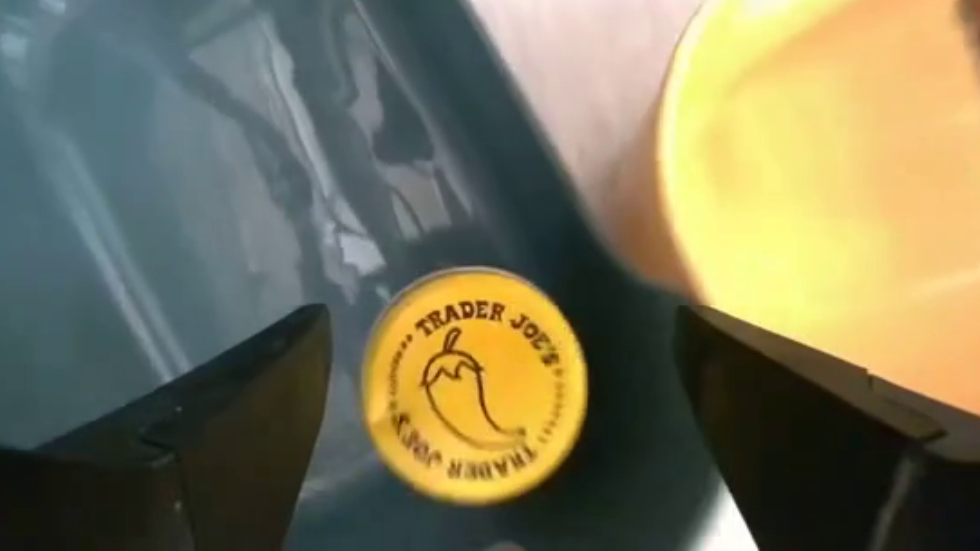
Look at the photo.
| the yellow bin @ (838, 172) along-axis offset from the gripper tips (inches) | 5 |
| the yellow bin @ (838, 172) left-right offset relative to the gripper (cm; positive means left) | -14 |
